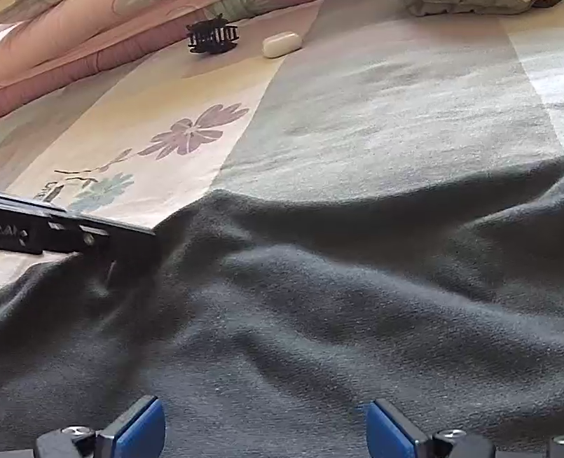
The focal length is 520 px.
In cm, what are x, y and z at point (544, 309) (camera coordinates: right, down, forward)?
(10.2, 2.9, 18.4)

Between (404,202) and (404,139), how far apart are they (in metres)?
0.10

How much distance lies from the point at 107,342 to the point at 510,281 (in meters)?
0.20

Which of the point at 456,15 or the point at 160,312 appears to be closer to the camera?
the point at 160,312

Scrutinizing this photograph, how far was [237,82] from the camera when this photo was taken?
585 millimetres

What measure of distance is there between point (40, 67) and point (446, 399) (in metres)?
1.14

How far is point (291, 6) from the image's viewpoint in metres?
0.86

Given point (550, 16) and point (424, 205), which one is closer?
point (424, 205)

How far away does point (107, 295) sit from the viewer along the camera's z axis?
28.5 centimetres

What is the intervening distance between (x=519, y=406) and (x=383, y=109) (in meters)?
0.28

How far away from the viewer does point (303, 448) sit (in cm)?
17.3

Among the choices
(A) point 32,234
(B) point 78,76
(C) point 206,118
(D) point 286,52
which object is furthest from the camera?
(B) point 78,76

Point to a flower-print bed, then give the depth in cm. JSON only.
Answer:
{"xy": [355, 101], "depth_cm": 41.9}

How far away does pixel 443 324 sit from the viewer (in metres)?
0.20

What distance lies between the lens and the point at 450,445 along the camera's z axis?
0.295 ft

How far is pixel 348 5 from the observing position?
728mm

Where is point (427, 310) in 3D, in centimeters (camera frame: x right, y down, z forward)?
(6.0, 3.2, 20.6)

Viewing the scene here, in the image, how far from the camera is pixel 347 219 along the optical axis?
257mm
